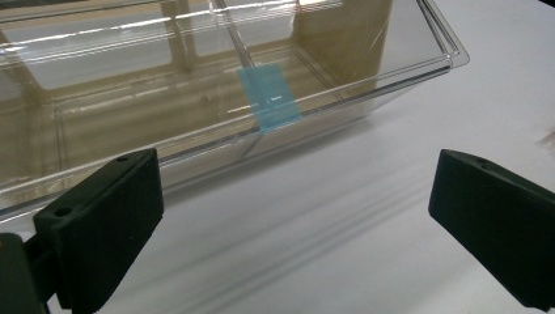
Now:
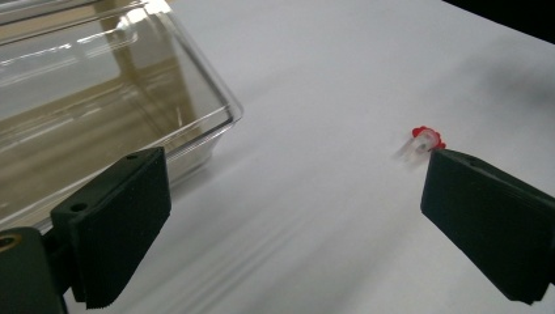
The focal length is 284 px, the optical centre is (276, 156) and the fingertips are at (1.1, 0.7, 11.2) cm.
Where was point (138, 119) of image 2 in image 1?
[305, 73]
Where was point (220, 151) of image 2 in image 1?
[389, 106]
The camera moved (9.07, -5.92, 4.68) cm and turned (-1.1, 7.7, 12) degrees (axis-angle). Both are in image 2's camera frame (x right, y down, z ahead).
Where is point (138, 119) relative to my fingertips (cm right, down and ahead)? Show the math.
In image 1: (305, 73)
Lens distortion: small
Corrected for the turn = (305, 73) rotated by (1.1, -7.7, -12) degrees = (249, 67)
Parallax in x = 249 - 138 = 111 px
Pixels from centre = 249 - 276 = -27 px
Depth = (focal length × move right - pixels from centre × move ahead) / parallax = (284 × 9.07 - (-27) × 4.68) / 111 = (2575.88 - (-126.36)) / 111 = 2702.24 / 111 = 24.3 cm
Right of the camera = (x - centre x) × depth / focal length = (138 - 276) × 24.3 / 284 = -11.8 cm
Down from the camera = (y - centre y) × depth / focal length = (119 - 156) × 24.3 / 284 = -3.2 cm
From the fingertips = (right, down, depth) - fingertips = (-11.8, -3.2, 24.3) - (1.1, 0.7, 11.2) = (-12.9, -3.9, 13.1) cm
Would the fingertips close on that exact spot? no
